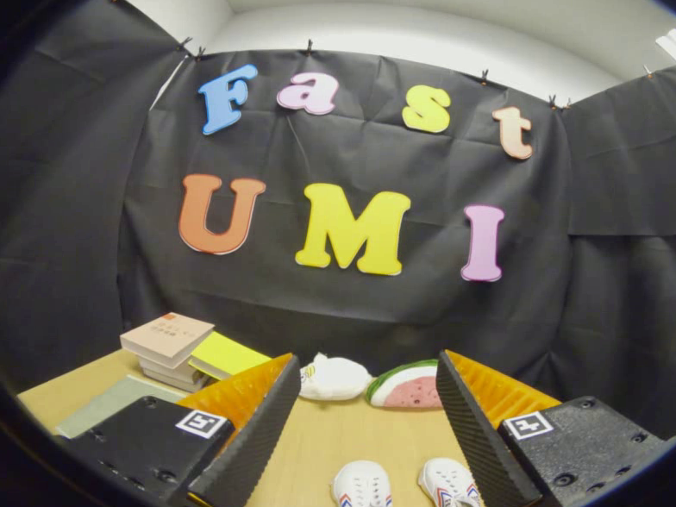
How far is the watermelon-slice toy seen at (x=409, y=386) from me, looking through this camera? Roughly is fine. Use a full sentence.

The image puts the watermelon-slice toy seen at (x=409, y=386) at a depth of 58 cm.

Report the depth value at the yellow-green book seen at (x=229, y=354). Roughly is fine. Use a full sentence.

From the viewpoint of this photo, the yellow-green book seen at (x=229, y=354) is 62 cm away.

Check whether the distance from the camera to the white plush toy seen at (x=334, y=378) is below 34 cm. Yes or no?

no

